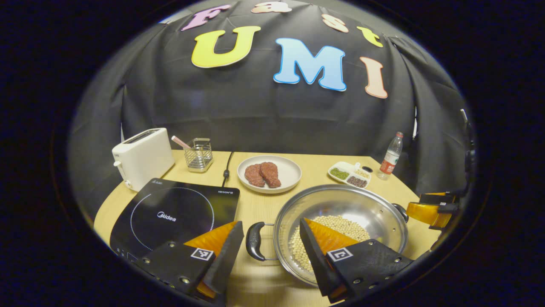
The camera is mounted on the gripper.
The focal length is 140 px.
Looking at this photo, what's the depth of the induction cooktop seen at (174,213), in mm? Roughly 205 mm from the viewpoint.
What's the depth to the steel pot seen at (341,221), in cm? Roughly 26.0 cm.
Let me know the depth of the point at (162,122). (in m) Looks like 0.545 m.
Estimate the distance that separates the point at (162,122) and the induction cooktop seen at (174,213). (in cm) About 62.5 cm, straight-line.
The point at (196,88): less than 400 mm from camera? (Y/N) N
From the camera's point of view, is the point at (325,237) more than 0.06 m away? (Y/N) Y
